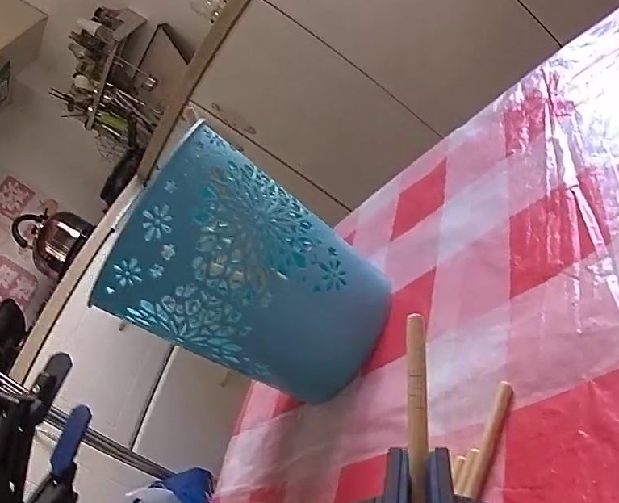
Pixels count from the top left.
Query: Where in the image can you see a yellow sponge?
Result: No yellow sponge in view
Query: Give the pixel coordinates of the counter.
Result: (190, 89)
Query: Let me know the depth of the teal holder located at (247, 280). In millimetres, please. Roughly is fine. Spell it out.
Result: Two hundred fifty-nine millimetres
